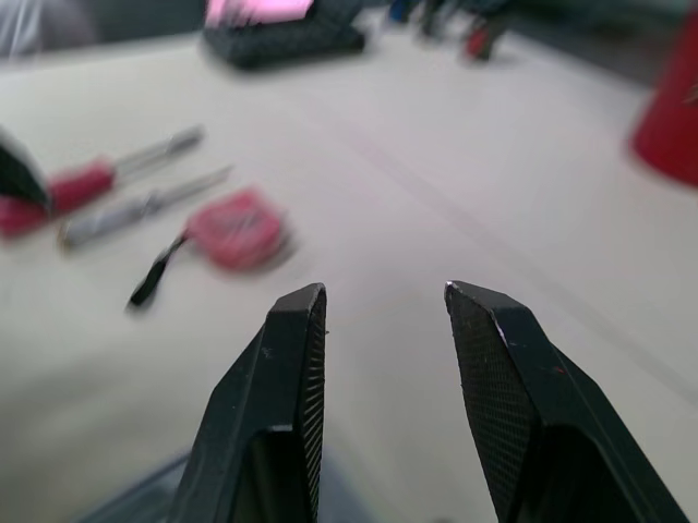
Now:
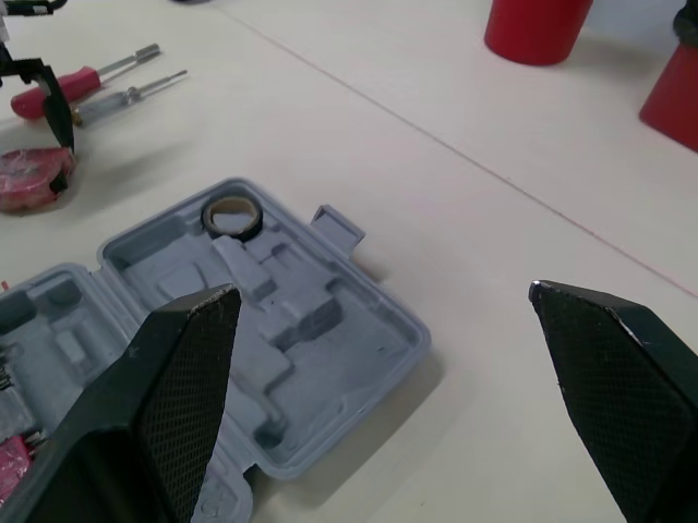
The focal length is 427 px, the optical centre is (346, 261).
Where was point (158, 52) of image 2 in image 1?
[201, 137]
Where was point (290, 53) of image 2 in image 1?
[370, 148]
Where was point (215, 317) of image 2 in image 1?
on the gripper
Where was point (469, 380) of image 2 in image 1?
out of view
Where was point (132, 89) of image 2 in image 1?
[153, 194]
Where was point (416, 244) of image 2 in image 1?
out of view
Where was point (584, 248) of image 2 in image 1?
out of view
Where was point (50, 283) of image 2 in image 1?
out of view
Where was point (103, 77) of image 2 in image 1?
[121, 171]
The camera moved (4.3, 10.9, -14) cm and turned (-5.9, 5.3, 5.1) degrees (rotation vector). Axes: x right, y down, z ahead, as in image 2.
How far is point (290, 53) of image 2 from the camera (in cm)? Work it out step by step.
Match in image 1: (370, 148)
Lens distortion: small
With the camera's turn undone = (370, 148) rotated by (5.9, -5.3, -5.1) degrees = (318, 99)
Parallax in y = 99 − 53 = 46 px
Pixels from centre = 99 − 261 = -162 px
Depth = (focal length × move down − pixels from centre × move ahead) ÷ parallax = (427 × 10.9 − (-162) × (-14)) ÷ 46 = (4654.3 − 2268) ÷ 46 = 2386.3 ÷ 46 = 51.9 cm
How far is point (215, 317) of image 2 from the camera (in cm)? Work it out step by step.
Match in image 1: it moves with the camera, so can't triangulate
Estimated depth ≈ 8.5 cm
